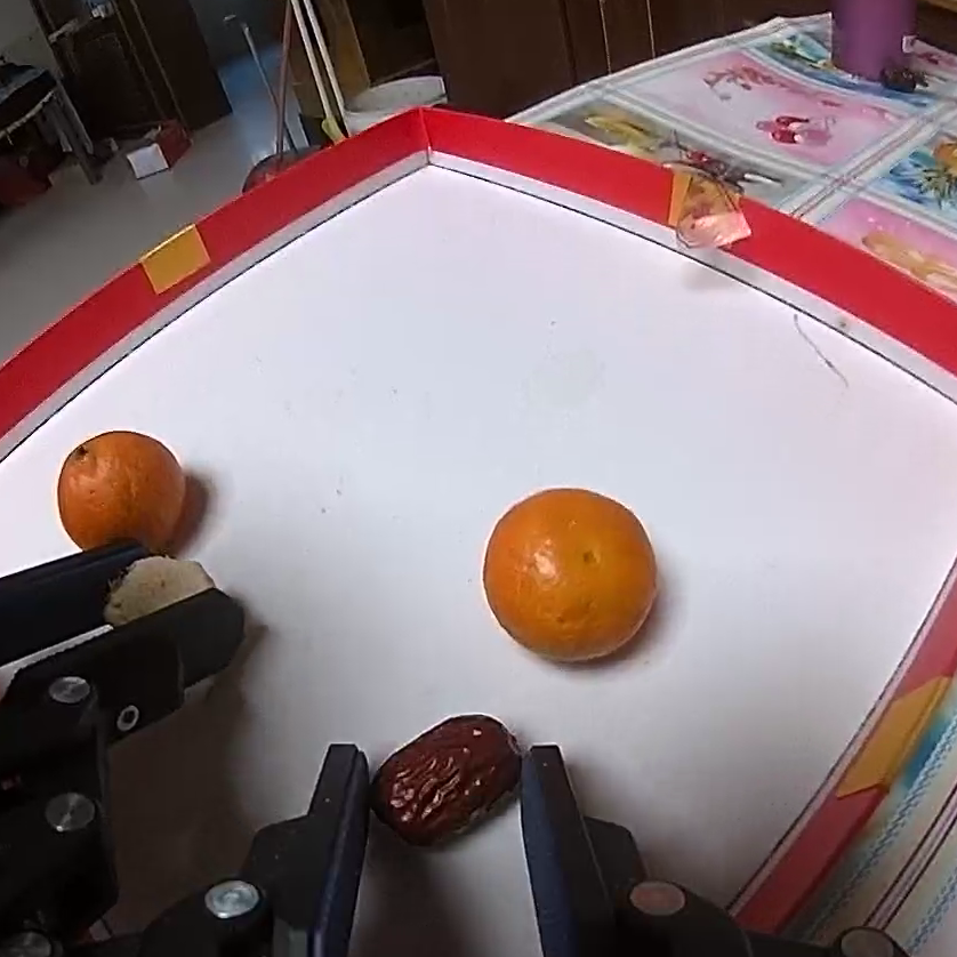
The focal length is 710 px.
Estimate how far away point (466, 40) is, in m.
1.238
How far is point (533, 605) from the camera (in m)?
0.123
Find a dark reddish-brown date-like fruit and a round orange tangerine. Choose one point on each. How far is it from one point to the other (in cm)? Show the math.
Dark reddish-brown date-like fruit: pixel (441, 782), depth: about 11.7 cm
Round orange tangerine: pixel (568, 561), depth: about 12.1 cm
Offset in the image plane: about 4.4 cm
Depth offset = 12.1 - 11.7 = 0.4 cm
Total distance = sqrt(offset in the image plane^2 + depth offset^2) = sqrt(4.4^2 + 0.4^2) = 4.4 cm
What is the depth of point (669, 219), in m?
0.202
